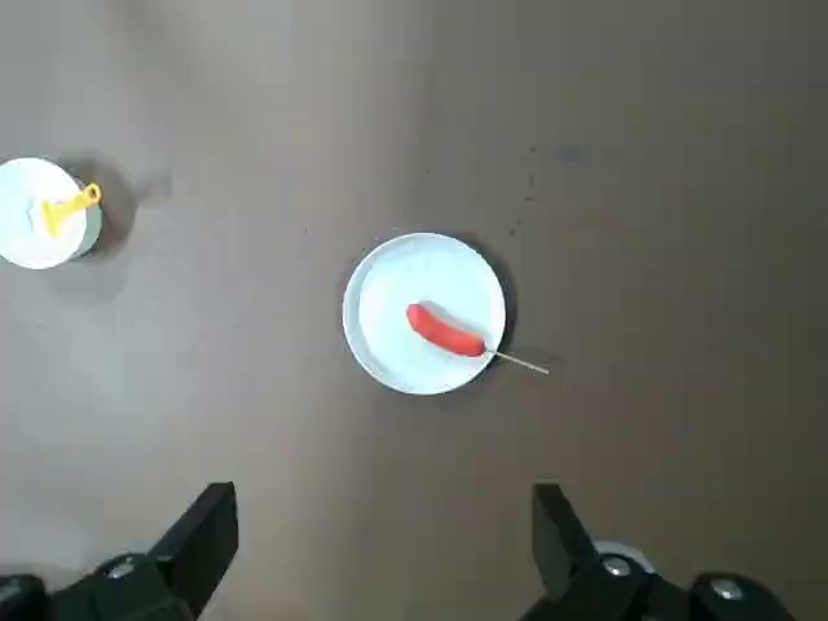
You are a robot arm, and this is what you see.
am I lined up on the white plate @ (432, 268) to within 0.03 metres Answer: Nope.
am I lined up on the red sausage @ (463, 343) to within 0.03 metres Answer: Nope.
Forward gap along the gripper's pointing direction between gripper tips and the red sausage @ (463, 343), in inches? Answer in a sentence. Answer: Ignoring sideways offset, the red sausage @ (463, 343) is ahead of the fingertips along the approach axis by 15.8 inches.
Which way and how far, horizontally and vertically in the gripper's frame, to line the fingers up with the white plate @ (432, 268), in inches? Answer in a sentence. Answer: In the gripper's frame, pointing the fingers straight at the white plate @ (432, 268) calls for a shift of 1.0 inches to the right and 2.2 inches up.
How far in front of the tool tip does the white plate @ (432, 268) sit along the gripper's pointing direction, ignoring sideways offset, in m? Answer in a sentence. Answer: The axial distance from the jaws to the white plate @ (432, 268) is 0.429 metres.
